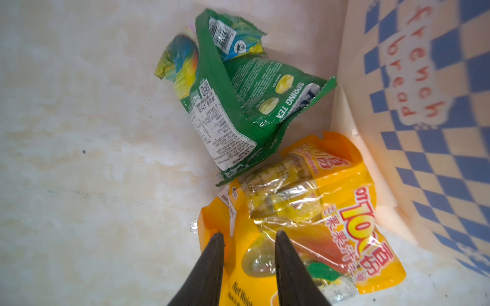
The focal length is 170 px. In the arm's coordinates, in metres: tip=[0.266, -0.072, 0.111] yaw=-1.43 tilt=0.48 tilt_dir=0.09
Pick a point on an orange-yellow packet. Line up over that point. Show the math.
Orange-yellow packet: pixel (305, 212)
Where the gripper would land: (244, 195)
Offset right in the picture ≈ 0.041 m
Offset up in the picture ≈ 0.008 m (measured parallel to the ground, though from here the point appears below the landing spot)
Picture right, in the arm's axes = (cos(yaw), sin(yaw)) = (cos(-1.43), sin(-1.43)) = (0.140, -0.990)
Picture up, in the arm's axes = (-sin(yaw), cos(yaw)) = (0.990, 0.140)
Move = offset right × picture right + offset up × picture up = 0.041 × (0.140, -0.990) + 0.008 × (0.990, 0.140) = (0.014, -0.039) m
Target = tip + move = (0.266, -0.072) + (0.014, -0.039) = (0.280, -0.111) m
Length of the move = √(0.014² + (-0.039)²) = 0.041 m
Already lined up (within 0.02 m)? 0.041 ≥ 0.02, so no
